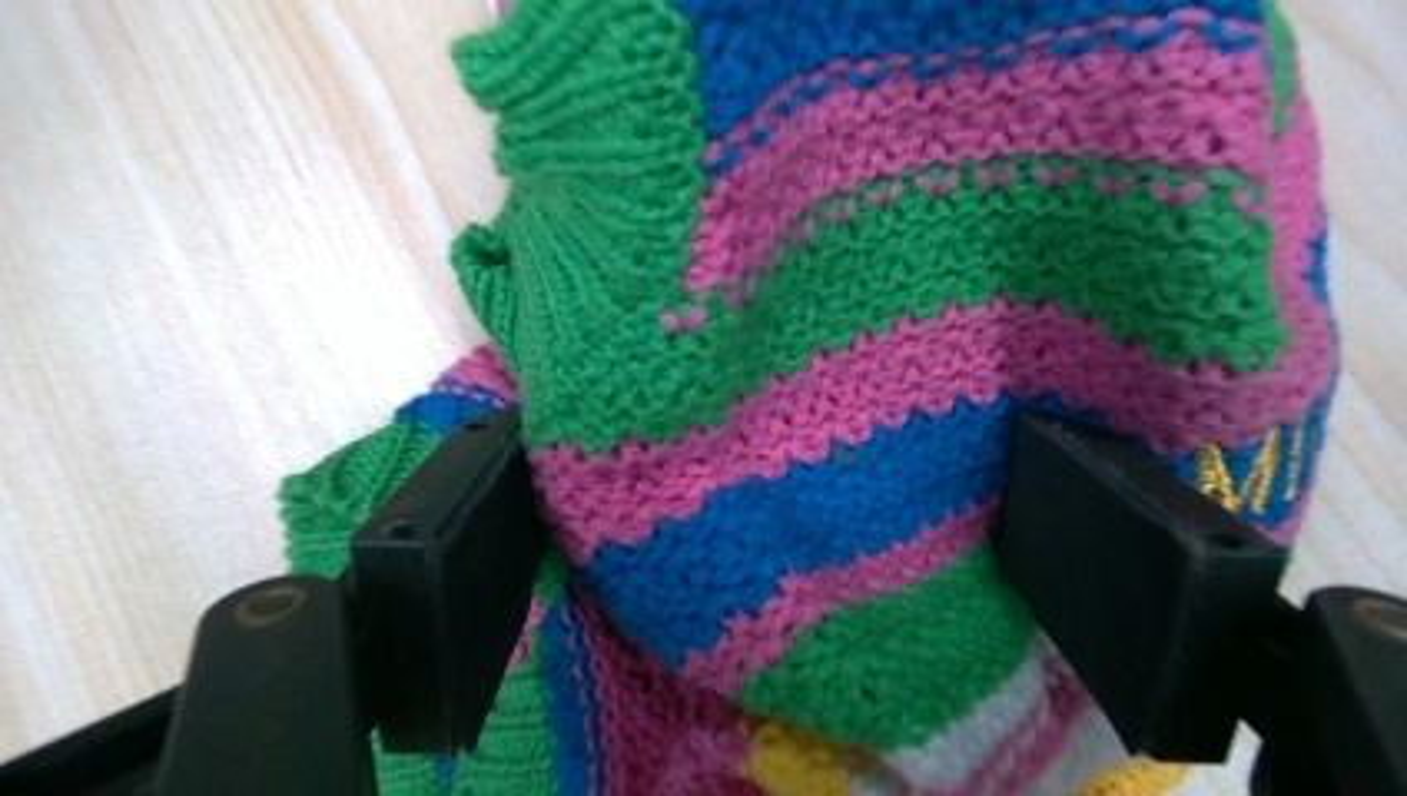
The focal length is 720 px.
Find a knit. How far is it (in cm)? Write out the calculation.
Position in the image: (887, 223)
Opposite edges: (423, 396), (1329, 396)
Span in pixels = 1329 - 423 = 906 px
Actual span ≈ 10.3 cm
Distance = focal length × actual span / span in pixels = 720 × 10.3 / 906 = 8.2 cm
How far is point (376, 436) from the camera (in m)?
0.096
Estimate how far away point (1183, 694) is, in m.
0.067
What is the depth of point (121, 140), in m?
0.126
